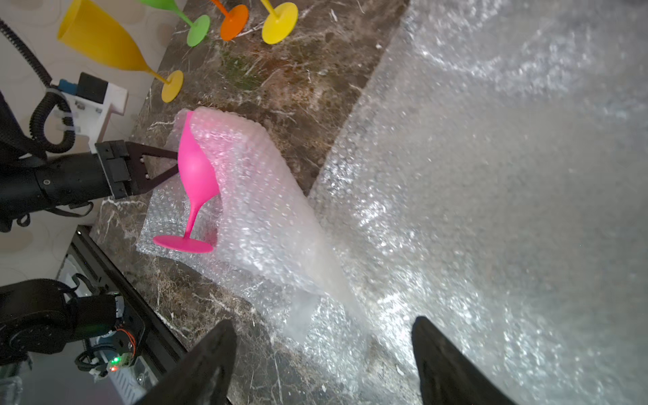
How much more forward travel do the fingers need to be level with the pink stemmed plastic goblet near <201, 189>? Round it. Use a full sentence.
Ignoring sideways offset, the pink stemmed plastic goblet near <201, 189> is ahead of the fingertips along the approach axis by 21 centimetres.
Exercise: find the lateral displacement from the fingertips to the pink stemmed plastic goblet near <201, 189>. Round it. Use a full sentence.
The lateral shift required before the jaws line up with the pink stemmed plastic goblet near <201, 189> is 16 centimetres to the left.
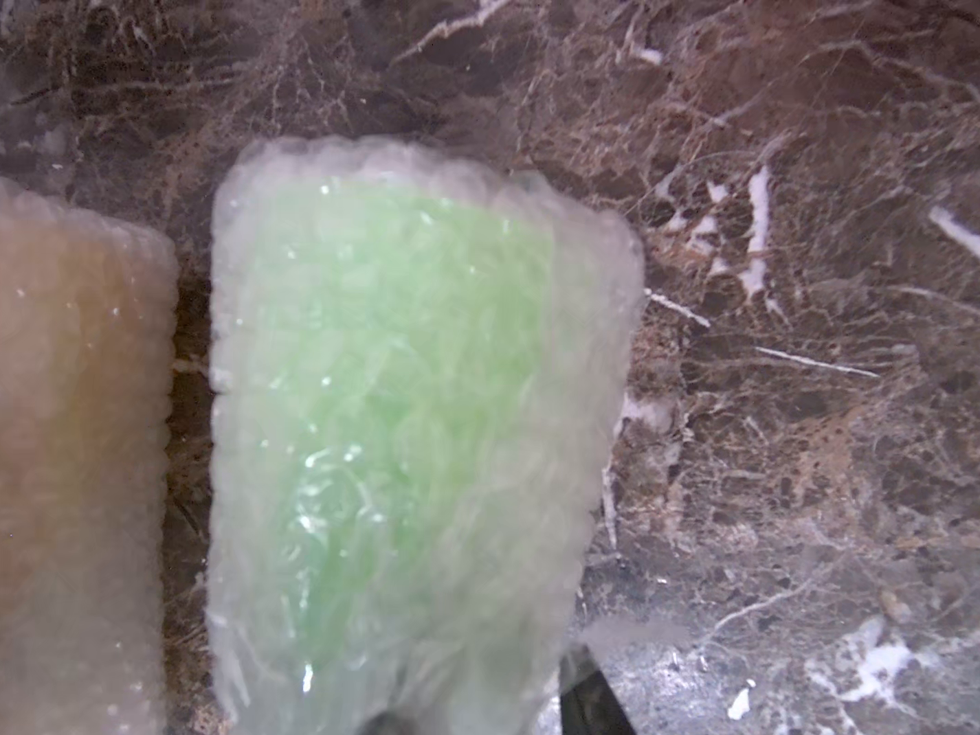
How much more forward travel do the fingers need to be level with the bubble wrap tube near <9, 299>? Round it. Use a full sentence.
Ignoring sideways offset, the bubble wrap tube near <9, 299> is ahead of the fingertips along the approach axis by 5 centimetres.
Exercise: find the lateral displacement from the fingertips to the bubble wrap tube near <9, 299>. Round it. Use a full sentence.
The lateral shift required before the jaws line up with the bubble wrap tube near <9, 299> is 12 centimetres to the left.
